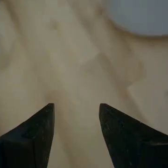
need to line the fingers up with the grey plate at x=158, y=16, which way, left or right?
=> Right
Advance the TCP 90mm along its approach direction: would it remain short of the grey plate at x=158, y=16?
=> Yes
